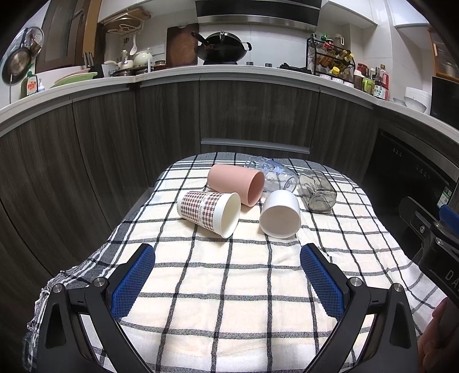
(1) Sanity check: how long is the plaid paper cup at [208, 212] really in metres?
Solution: 0.103
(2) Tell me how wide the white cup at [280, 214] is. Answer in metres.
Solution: 0.061
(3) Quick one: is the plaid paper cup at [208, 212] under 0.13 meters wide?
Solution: yes
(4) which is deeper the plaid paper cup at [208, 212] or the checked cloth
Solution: plaid paper cup
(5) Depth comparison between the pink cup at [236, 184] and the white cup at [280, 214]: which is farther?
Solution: pink cup
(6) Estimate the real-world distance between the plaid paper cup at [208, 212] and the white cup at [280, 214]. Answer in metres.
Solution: 0.108
